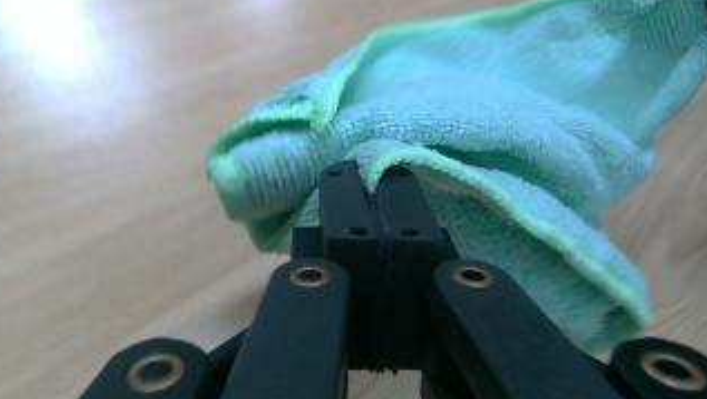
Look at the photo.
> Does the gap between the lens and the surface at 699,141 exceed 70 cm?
No.
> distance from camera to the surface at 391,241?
~8.6 cm.
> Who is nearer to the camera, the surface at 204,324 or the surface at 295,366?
The surface at 295,366.
